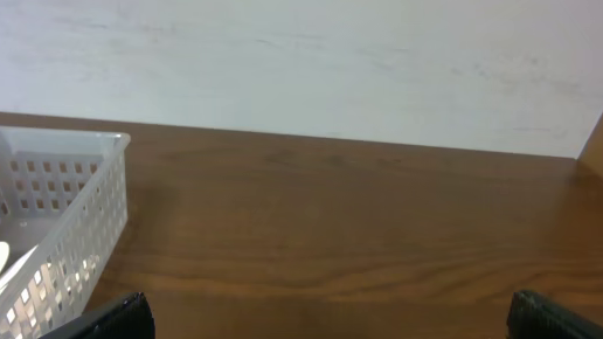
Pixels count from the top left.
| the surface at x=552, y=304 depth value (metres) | 0.078 |
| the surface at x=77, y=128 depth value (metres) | 0.574 |
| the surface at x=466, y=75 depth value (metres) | 0.584 |
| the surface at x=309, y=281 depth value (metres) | 0.341 |
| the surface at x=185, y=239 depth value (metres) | 0.378 |
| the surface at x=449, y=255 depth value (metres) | 0.390 |
